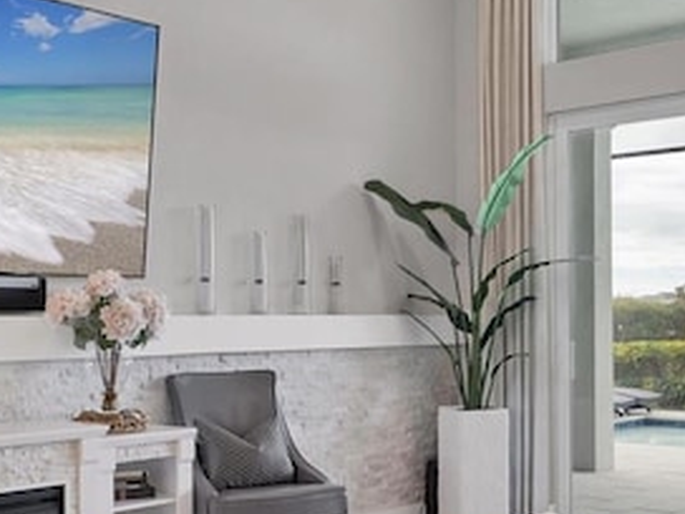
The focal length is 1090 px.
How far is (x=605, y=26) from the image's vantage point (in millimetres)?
6229

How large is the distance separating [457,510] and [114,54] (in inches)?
116

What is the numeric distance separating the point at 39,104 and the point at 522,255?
2974 mm

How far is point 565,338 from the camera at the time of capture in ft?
20.5

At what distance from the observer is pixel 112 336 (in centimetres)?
434

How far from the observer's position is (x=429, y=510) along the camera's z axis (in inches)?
245

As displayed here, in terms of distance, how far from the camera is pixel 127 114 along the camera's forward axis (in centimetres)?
485

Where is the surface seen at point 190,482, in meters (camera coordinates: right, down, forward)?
(-0.63, 0.93, 4.42)

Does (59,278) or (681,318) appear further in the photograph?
(681,318)

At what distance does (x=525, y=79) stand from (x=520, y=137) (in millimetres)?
334

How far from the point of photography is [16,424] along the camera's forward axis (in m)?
4.25

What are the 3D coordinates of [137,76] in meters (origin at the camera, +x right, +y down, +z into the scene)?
(-0.90, -0.78, 4.90)

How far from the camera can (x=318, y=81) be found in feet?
19.4

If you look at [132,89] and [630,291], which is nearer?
[132,89]

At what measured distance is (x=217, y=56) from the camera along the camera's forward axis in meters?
5.40

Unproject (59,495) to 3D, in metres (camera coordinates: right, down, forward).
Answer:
(-1.07, 0.90, 4.05)

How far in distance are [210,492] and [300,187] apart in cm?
194

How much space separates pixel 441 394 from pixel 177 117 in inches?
95.9

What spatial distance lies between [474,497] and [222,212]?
2068 millimetres

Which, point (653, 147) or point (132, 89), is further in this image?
point (653, 147)

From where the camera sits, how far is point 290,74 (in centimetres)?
577
